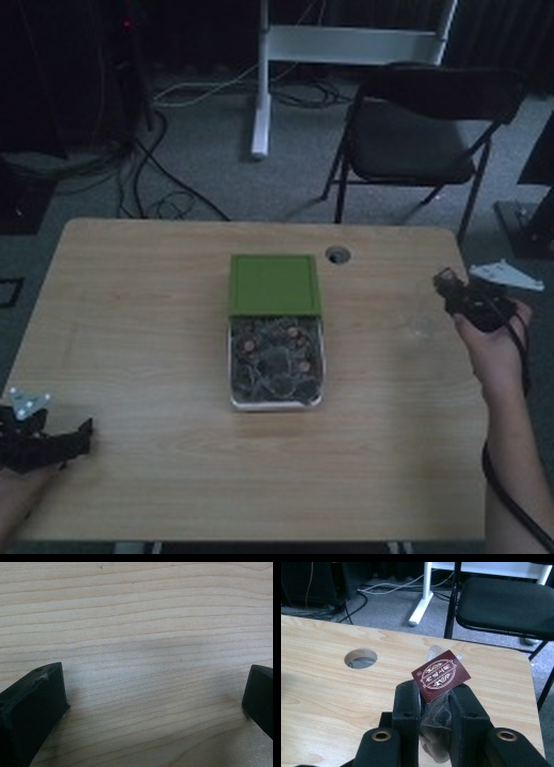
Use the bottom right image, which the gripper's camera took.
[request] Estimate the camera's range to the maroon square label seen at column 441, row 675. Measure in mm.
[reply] 97 millimetres
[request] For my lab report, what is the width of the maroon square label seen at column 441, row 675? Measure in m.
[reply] 0.020 metres
